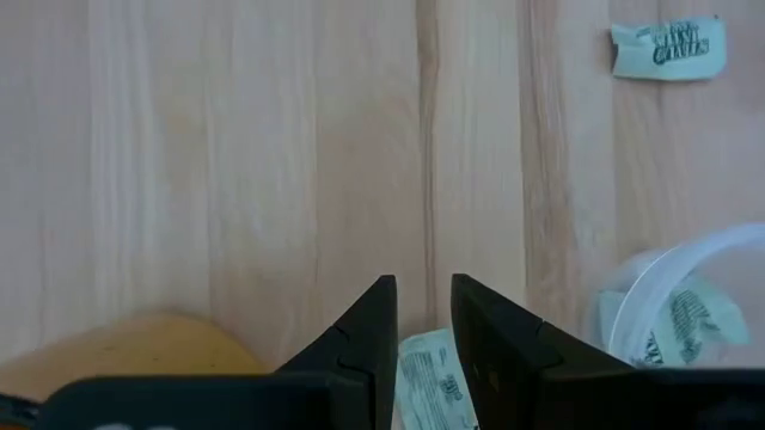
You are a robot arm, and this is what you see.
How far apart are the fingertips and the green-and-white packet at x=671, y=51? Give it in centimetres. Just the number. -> 17.6
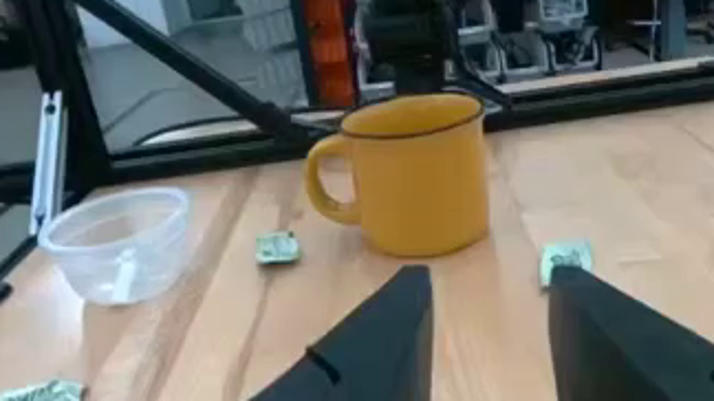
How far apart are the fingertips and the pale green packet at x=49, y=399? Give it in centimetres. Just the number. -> 37.9
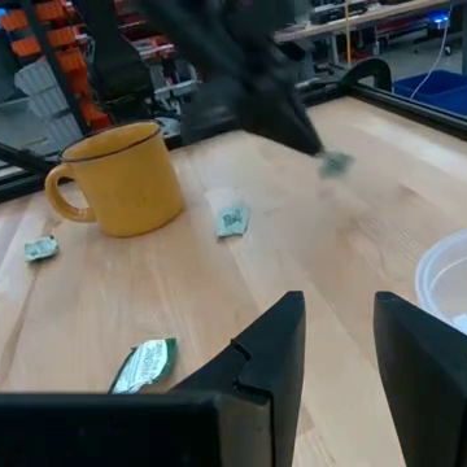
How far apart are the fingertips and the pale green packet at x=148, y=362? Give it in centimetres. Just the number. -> 21.5
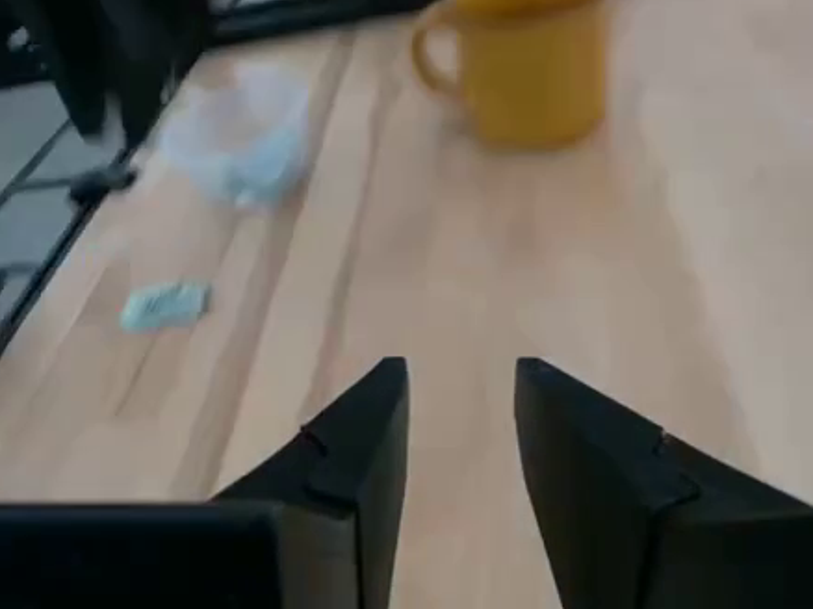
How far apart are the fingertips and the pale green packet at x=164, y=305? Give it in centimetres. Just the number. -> 30.7
